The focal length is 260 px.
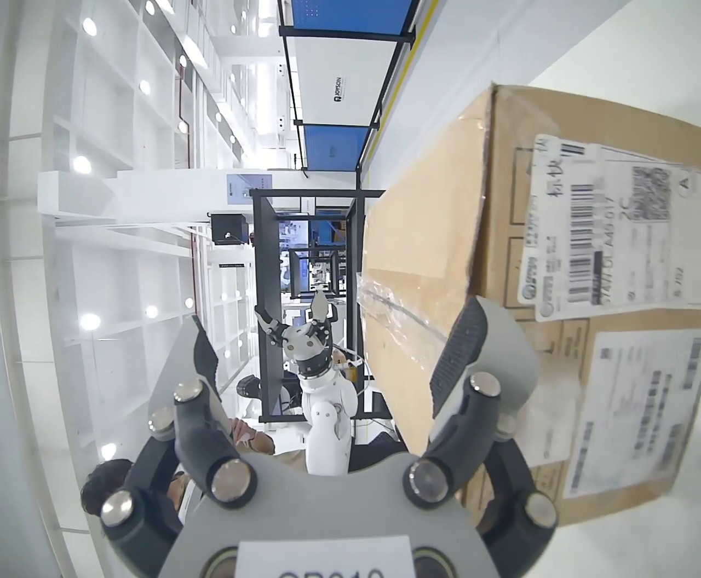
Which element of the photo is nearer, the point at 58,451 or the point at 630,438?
the point at 630,438

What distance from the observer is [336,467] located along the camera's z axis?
0.486 meters

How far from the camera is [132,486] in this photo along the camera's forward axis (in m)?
0.067

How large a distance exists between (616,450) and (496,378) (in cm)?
13.6

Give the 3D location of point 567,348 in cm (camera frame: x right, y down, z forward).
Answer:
(10.8, 2.6, 12.5)

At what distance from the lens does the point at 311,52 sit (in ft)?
7.336

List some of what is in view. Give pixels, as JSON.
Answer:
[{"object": "box", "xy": [427, 262]}]

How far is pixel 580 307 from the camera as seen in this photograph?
0.122 m

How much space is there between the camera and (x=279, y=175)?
372.8 cm

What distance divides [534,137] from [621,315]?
98 mm

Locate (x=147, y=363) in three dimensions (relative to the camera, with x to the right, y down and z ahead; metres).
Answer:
(-2.981, 1.060, 3.978)

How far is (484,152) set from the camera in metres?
0.111

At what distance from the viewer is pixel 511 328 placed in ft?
0.279

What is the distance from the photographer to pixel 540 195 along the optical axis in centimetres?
11.3

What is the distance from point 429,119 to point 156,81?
14.899 ft

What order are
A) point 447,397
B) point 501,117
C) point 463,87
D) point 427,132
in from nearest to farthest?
point 447,397, point 501,117, point 463,87, point 427,132

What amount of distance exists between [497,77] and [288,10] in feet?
5.897

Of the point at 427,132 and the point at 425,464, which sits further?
the point at 427,132
